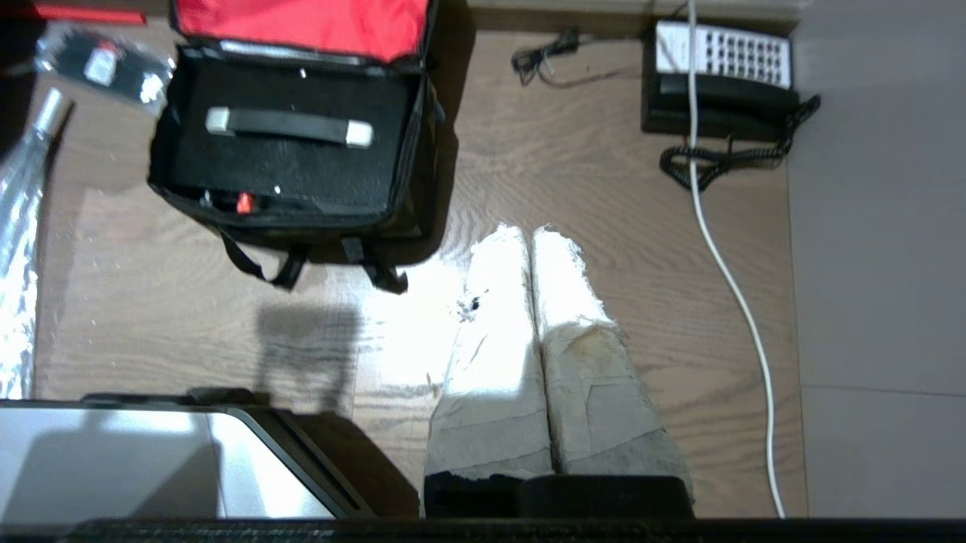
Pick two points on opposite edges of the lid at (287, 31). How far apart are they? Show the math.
Physical size ≈ 30.6 cm
Edge pixels: (179, 31), (428, 31)
Size in pixels = 428 - 179 = 249 px
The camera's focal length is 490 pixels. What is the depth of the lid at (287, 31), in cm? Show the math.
Depth = focal length · physical size / size in pixels = 490 · 30.6 / 249 = 60.2 cm
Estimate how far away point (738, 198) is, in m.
0.709
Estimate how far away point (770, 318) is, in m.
0.677
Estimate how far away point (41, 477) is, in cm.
41.9
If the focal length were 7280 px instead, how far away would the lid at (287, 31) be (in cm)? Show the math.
Depth = focal length · physical size / size in pixels = 7280 · 30.6 / 249 = 894.7 cm
